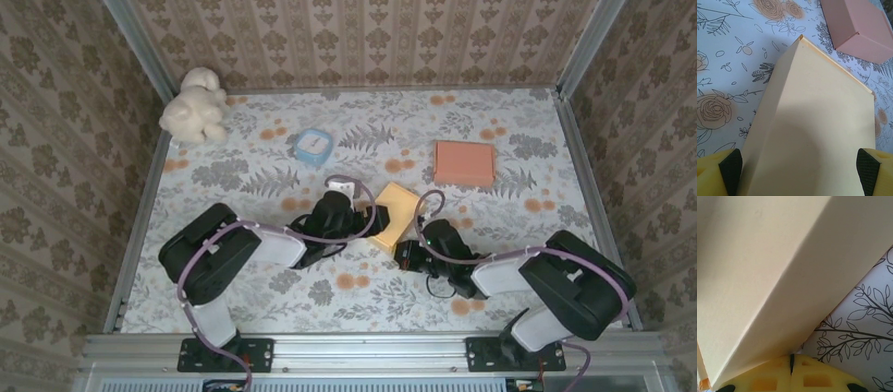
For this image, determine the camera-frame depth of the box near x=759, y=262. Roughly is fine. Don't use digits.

Sixty millimetres

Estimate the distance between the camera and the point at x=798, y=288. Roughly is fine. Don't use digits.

Sixty-one millimetres

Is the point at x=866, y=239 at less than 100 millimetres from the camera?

Yes

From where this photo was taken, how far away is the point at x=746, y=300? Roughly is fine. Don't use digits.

Sixty-three millimetres

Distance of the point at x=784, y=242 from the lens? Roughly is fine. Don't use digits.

Fifty-four millimetres

